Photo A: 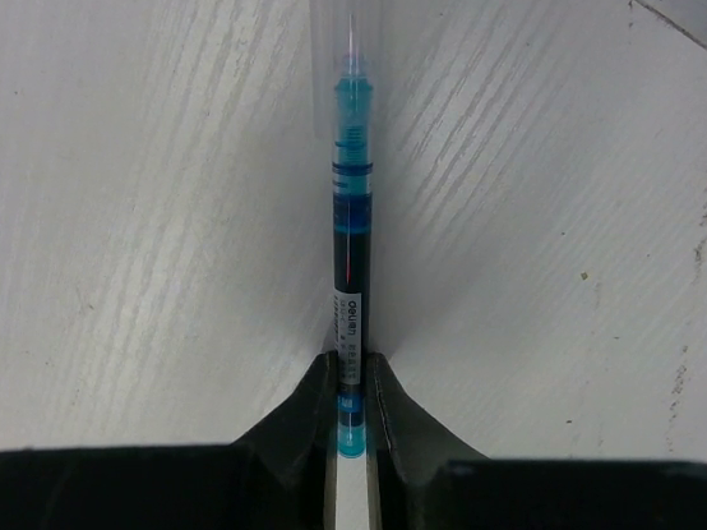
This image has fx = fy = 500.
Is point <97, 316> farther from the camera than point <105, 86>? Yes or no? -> Yes
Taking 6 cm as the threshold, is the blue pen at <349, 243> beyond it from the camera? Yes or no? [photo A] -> Yes
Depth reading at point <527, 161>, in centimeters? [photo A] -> 12.7
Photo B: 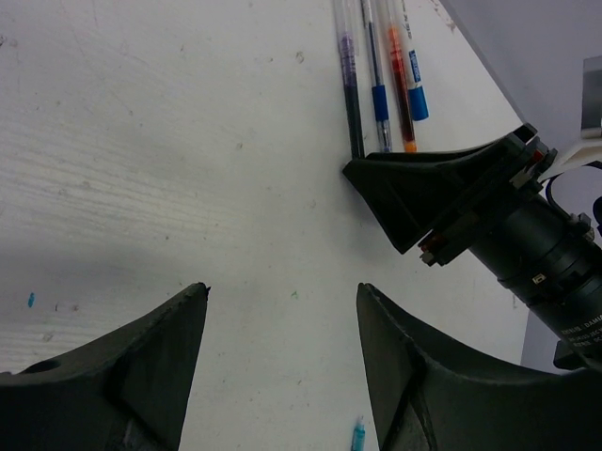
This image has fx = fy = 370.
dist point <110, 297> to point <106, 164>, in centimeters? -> 6.7
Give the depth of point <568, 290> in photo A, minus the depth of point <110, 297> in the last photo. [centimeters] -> -4.2
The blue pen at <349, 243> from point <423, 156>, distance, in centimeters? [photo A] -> 2.8
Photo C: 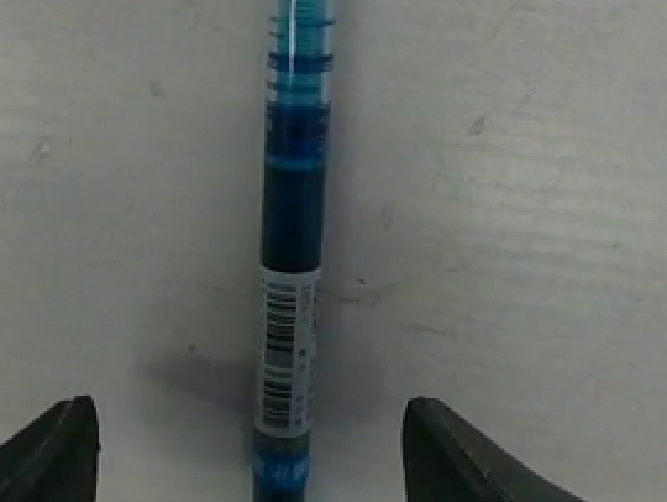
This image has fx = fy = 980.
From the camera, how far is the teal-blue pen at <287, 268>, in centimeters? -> 14.9
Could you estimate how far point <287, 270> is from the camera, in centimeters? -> 14.9
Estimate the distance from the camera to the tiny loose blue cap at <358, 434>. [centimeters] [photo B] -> 33.1
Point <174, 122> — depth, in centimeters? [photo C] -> 14.8
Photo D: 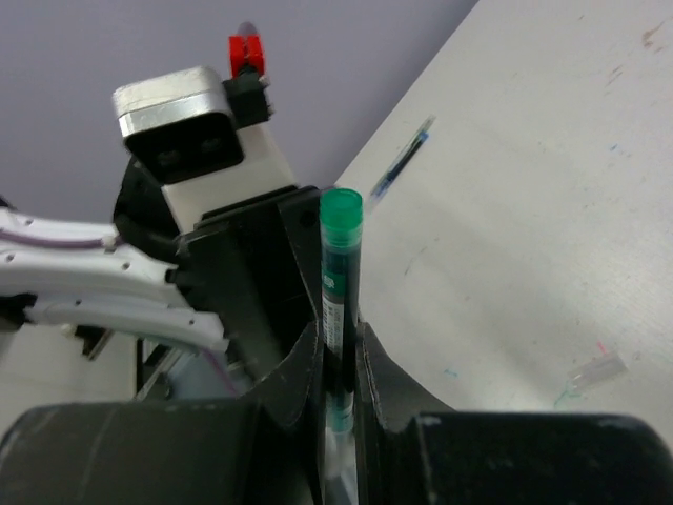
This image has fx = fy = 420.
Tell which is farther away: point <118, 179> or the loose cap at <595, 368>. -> point <118, 179>
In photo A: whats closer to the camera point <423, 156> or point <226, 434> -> point <423, 156>
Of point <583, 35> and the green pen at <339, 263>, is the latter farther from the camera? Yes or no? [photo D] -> No
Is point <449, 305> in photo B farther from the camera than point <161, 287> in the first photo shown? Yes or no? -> Yes
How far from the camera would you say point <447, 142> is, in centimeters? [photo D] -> 55.8
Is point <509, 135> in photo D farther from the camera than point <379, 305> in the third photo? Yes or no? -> Yes
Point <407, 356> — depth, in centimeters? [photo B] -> 8.2
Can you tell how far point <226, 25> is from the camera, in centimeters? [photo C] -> 14.3
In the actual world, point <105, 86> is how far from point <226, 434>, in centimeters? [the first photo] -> 10.7
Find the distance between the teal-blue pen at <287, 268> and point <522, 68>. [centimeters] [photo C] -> 4.6
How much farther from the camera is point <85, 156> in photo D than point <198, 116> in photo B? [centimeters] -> 37.3
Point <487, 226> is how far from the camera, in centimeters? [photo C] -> 15.7
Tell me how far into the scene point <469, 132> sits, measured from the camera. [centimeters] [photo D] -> 53.6
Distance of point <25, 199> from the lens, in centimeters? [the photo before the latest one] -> 15.2
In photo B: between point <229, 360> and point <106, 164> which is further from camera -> point <229, 360>
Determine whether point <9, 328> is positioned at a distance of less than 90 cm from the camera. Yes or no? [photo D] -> Yes
